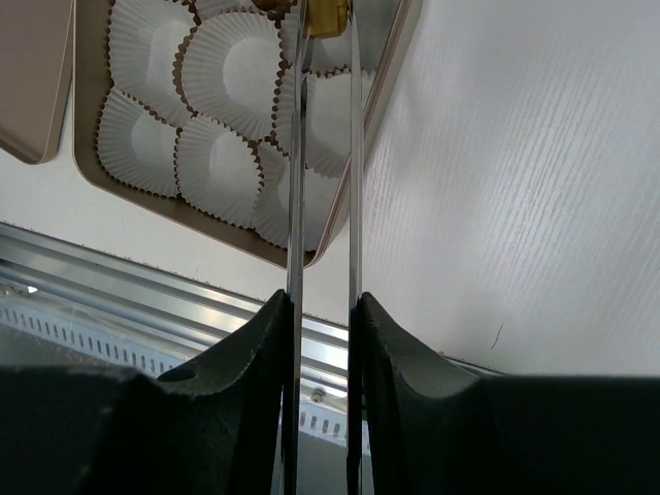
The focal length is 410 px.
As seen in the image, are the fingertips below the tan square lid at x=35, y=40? yes
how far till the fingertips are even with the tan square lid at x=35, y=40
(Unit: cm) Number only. 23.9
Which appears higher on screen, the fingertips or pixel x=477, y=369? the fingertips
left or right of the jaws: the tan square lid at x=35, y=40 left
